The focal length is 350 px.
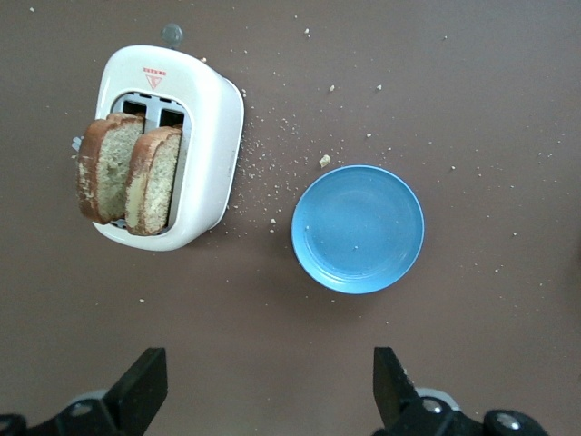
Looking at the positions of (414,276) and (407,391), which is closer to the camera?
(407,391)

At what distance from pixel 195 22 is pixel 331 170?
0.287 meters

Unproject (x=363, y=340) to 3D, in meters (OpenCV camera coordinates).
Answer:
(0.117, 0.197, 0.585)

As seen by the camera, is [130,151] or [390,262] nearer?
[130,151]

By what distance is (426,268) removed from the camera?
1.825 feet

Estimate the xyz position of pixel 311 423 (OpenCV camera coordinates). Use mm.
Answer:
(33, 359, 621)

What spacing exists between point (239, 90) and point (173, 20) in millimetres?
133

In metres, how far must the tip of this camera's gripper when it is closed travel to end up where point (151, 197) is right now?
0.231

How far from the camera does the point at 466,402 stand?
602 millimetres

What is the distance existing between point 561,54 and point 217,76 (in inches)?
18.67

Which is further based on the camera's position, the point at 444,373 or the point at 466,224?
the point at 444,373

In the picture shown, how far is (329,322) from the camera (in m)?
0.580

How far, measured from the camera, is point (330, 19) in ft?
1.606

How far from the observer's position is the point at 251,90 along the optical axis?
0.512 m

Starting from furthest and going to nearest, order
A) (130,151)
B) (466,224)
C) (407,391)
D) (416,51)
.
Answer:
(466,224) → (416,51) → (130,151) → (407,391)

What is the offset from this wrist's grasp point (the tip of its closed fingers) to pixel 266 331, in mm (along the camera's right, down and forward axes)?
(-35, 120, 424)

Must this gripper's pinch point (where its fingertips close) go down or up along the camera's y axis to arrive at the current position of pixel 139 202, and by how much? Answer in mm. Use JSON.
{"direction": "up", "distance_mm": 80}

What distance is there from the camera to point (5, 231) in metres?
0.567

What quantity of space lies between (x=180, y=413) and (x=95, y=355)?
7.13 inches

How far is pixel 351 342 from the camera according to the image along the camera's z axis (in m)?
0.586

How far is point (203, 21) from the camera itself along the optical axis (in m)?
0.496

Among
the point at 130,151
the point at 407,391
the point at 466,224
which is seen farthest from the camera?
the point at 466,224

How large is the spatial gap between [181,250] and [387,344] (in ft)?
1.224

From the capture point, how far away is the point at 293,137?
52.3cm

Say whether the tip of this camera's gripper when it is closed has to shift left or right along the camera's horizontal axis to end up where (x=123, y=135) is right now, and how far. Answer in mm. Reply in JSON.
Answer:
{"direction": "left", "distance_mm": 156}

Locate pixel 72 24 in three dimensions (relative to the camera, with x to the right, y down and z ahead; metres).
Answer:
(-0.319, -0.285, 0.502)

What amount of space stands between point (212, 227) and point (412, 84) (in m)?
0.366
